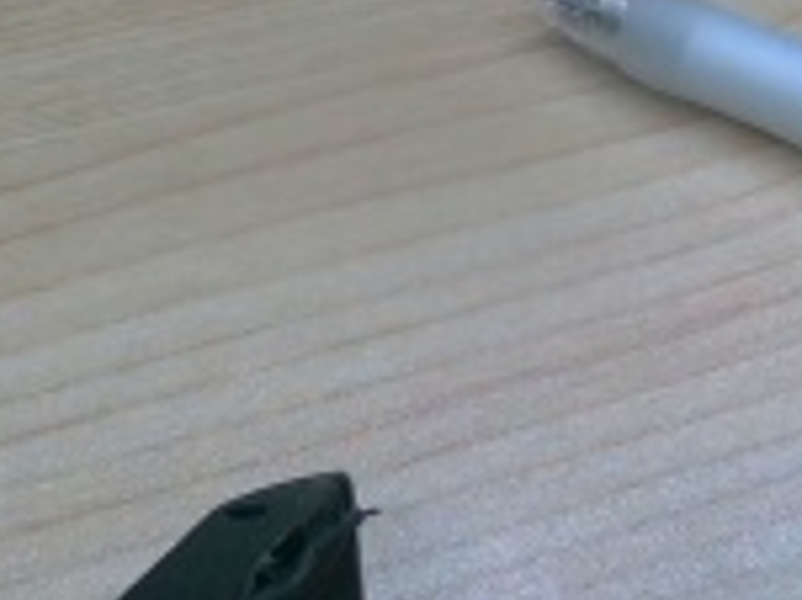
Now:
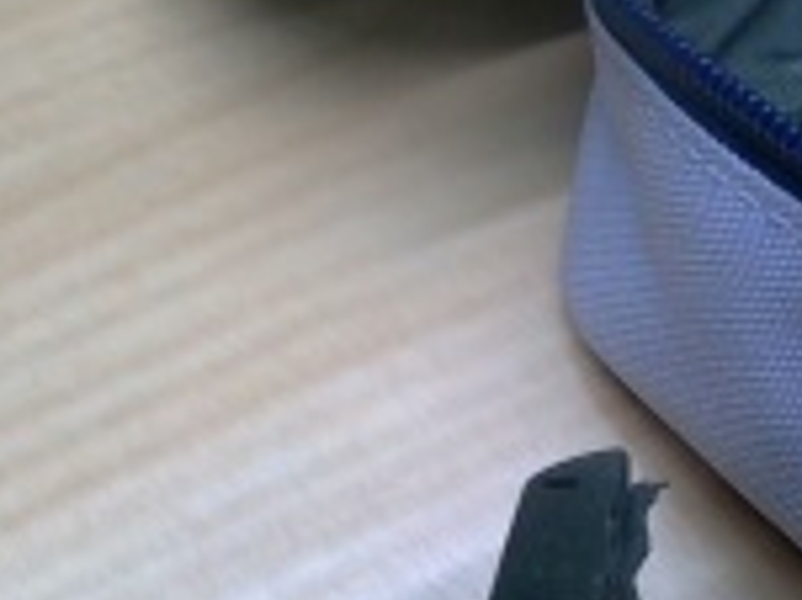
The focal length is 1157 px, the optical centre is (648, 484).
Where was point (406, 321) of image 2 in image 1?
out of view
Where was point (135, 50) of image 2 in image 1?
out of view
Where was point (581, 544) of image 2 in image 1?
on the gripper
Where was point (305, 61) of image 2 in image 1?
out of view
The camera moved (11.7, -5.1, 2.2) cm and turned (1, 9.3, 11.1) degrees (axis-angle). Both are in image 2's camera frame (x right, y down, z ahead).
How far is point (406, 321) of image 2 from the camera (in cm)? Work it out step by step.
Match in image 1: out of view, so can't triangulate
Depth ~ 14.2 cm
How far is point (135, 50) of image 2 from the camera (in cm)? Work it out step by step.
Match in image 1: out of view, so can't triangulate
Depth ~ 16.5 cm
